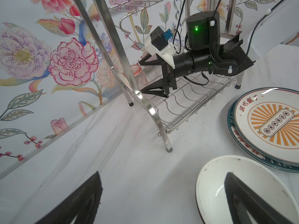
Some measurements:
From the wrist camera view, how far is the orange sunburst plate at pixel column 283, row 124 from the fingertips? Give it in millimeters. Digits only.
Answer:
349
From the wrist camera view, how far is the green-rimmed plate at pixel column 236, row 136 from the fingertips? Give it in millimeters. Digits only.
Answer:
269
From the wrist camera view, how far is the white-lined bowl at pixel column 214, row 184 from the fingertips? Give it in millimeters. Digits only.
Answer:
166
